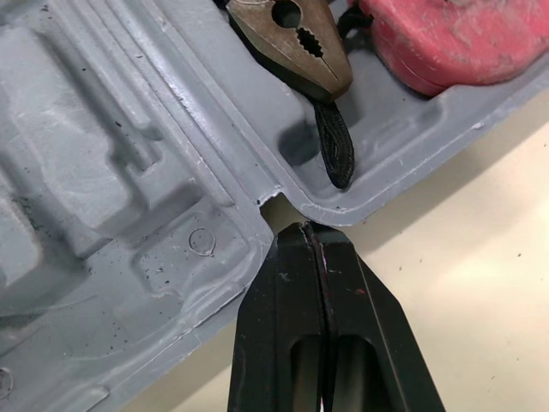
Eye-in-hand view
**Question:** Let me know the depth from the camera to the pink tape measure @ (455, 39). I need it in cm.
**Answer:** It's 9.1 cm away.

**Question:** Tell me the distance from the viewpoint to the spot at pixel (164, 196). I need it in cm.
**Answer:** Roughly 9.8 cm.

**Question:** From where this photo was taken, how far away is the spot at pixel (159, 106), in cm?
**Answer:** It's roughly 9.7 cm from the lens.

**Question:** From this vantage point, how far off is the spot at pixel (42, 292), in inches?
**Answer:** Its depth is about 3.8 in.

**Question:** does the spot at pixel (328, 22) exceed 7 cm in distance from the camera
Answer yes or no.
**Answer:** Yes

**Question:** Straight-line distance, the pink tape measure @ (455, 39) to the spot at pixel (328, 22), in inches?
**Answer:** Approximately 1.4 in.

